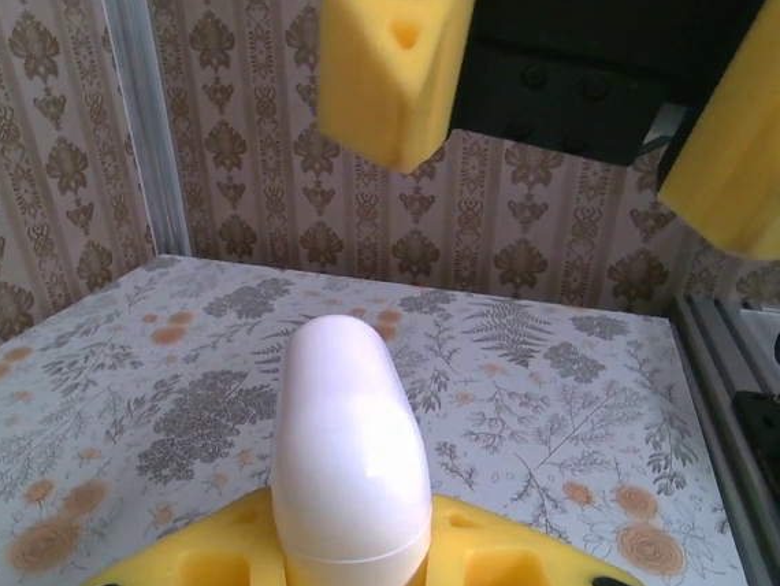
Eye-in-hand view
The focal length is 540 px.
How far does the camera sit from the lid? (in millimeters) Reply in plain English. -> The picture puts the lid at a depth of 65 millimeters.
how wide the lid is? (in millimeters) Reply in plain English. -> The estimated width of the lid is 19 millimeters.
